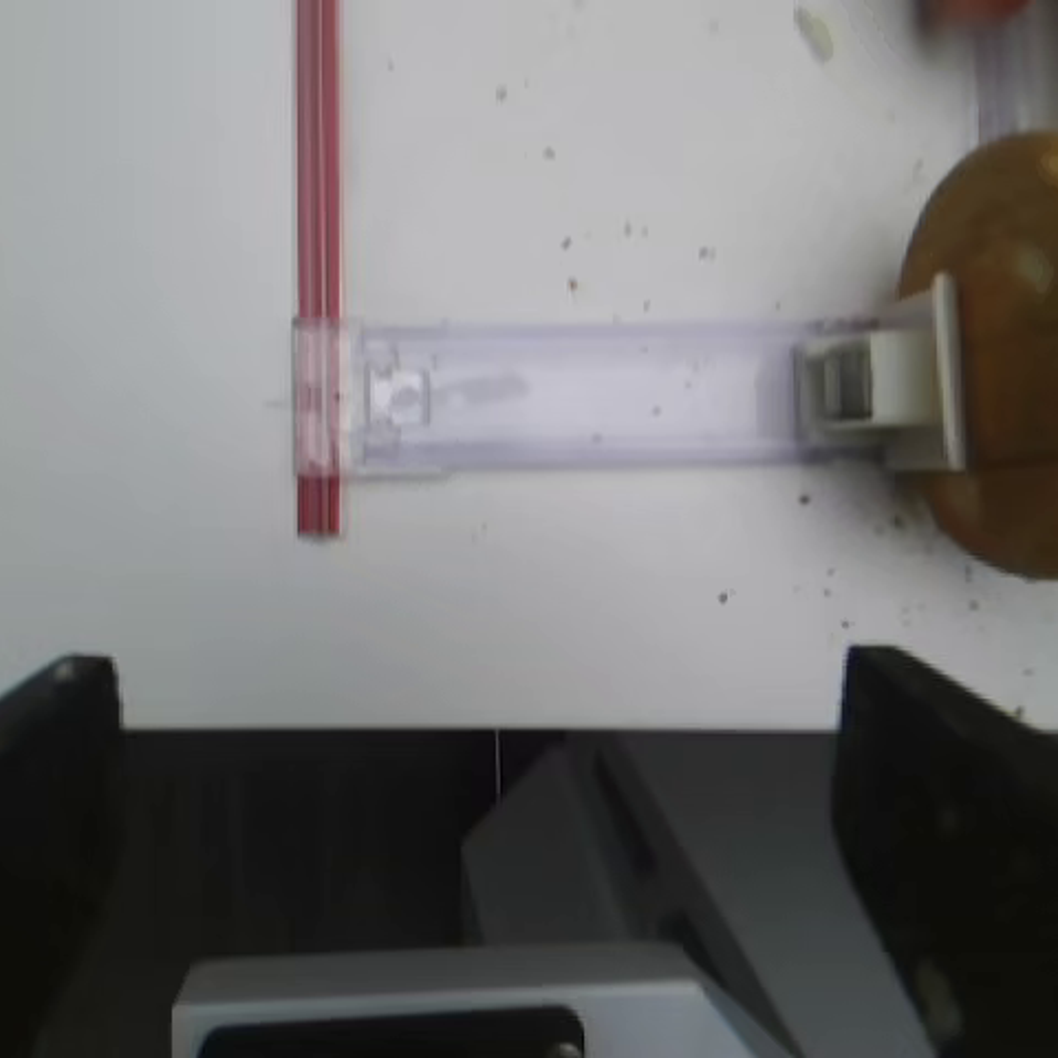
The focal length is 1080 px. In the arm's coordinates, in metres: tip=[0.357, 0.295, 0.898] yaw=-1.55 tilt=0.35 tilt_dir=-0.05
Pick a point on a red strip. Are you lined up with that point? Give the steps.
Red strip: pixel (311, 166)
Spot straight below the gripper: (456, 581)
Gap right in the picture: about -0.034 m
Gap up in the picture: about 0.101 m
Picture right, in the arm's axes = (cos(yaw), sin(yaw)) = (cos(-1.55), sin(-1.55)) = (0.021, -1.000)
Picture up, in the arm's axes = (-sin(yaw), cos(yaw)) = (1.000, 0.021)
Move = gap right * picture right + gap up * picture up = -0.034 * (0.021, -1.000) + 0.101 * (1.000, 0.021) = (0.100, 0.036) m
Goal = tip + move = (0.357, 0.295) + (0.100, 0.036) = (0.457, 0.331) m
Distance to move = sqrt(0.100^2 + 0.036^2) = 0.106 m
Lined up (within 0.02 m)? 0.106 >= 0.02, so no
